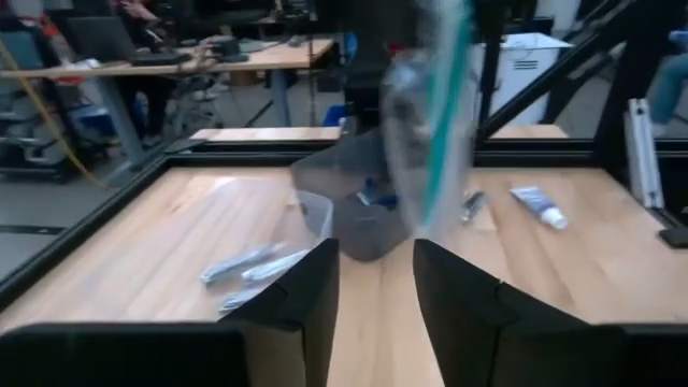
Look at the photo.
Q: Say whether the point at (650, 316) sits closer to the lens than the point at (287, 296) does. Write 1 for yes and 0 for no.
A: 0
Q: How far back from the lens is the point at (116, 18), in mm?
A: 1984 mm
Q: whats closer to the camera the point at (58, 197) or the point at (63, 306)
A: the point at (63, 306)
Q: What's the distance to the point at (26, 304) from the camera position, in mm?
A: 362 mm
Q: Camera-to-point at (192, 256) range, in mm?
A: 416 mm
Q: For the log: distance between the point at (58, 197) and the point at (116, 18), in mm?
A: 1246 mm
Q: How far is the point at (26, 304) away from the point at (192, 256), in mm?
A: 167 mm
